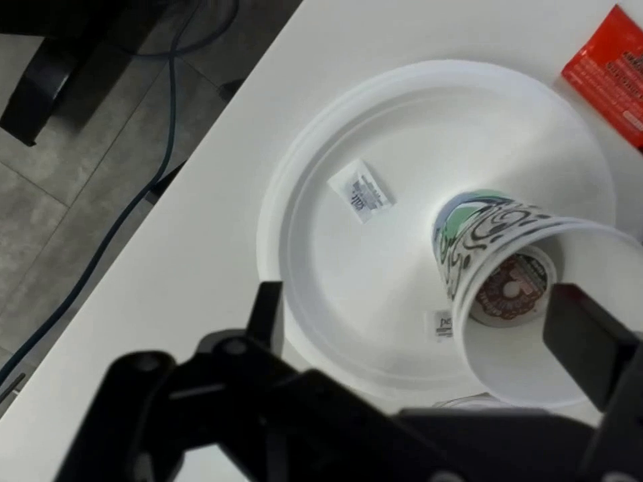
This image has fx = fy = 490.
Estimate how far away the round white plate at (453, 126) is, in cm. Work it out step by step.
True span ~ 22.7 cm
Opposite edges: (312, 363), (533, 80)
Apparent span = sqrt((533 - 312)**2 + (363 - 80)**2) = 359 px
Depth = focal length * true span / apparent span = 490 * 22.7 / 359 = 31.0 cm
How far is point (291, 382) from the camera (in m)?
0.095
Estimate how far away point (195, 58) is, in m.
1.131
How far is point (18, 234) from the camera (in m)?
1.262
